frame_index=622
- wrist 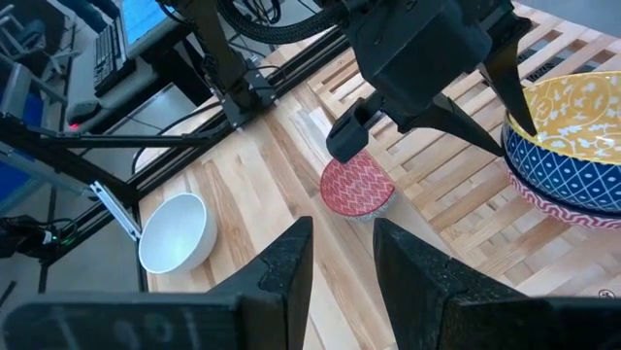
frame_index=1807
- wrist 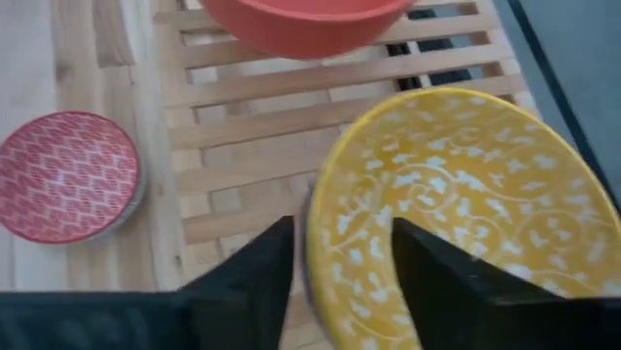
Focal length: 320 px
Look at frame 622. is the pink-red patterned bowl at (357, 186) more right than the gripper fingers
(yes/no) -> Yes
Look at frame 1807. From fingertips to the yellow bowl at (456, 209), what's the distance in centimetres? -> 7.7 centimetres
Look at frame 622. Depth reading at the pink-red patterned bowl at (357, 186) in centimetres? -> 49.2 centimetres
